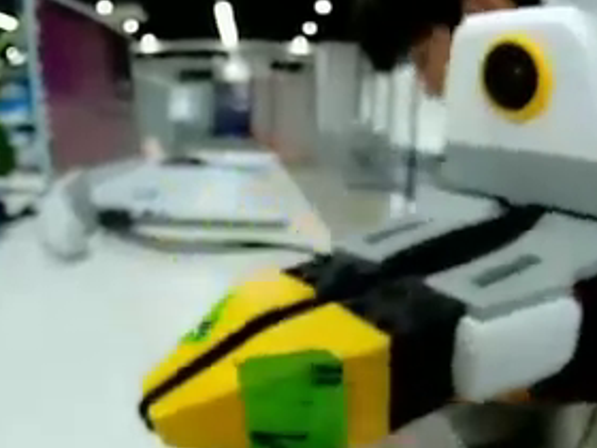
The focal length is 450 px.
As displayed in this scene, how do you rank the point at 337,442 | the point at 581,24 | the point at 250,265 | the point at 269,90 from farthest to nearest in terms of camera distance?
the point at 269,90 → the point at 250,265 → the point at 581,24 → the point at 337,442

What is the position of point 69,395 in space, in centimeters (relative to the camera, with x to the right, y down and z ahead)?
(-9.1, 6.7, 15.4)

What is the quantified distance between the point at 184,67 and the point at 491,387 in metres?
5.975

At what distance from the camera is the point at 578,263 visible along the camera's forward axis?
100mm

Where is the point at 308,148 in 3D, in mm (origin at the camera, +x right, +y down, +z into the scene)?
(128, -991, 5882)

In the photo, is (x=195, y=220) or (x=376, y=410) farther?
(x=195, y=220)

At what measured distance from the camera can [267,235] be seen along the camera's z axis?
1.354ft

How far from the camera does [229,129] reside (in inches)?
225.14

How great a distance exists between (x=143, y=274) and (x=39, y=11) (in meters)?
0.331

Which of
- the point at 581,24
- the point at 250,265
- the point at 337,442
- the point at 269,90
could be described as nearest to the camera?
the point at 337,442

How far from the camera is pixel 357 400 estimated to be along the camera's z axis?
7.8 centimetres

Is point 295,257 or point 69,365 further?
point 295,257

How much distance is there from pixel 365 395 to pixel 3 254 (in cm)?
35.1

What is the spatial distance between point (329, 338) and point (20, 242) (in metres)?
0.379

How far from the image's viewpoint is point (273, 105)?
5.723m

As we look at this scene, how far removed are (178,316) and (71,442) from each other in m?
0.112

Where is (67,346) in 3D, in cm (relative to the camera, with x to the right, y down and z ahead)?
(-11.1, 5.8, 19.1)

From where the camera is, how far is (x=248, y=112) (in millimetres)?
5713

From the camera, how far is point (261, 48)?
18.074ft

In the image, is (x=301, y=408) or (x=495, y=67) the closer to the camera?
(x=301, y=408)

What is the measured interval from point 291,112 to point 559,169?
5.832m

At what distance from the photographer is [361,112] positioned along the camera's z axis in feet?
19.209

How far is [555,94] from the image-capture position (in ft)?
0.386
